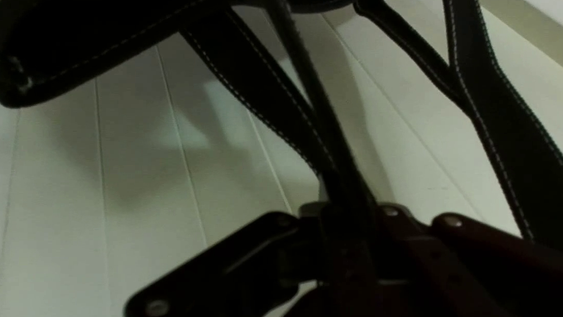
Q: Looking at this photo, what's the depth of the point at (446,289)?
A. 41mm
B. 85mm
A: B. 85mm
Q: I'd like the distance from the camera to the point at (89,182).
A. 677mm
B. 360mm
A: B. 360mm
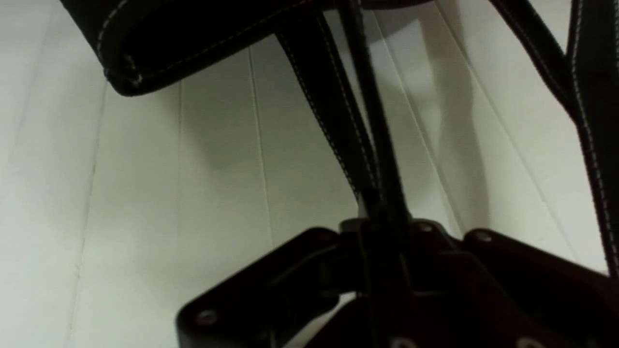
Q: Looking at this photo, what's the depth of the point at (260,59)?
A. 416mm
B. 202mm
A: A. 416mm
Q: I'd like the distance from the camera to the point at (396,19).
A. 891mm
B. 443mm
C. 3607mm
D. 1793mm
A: B. 443mm
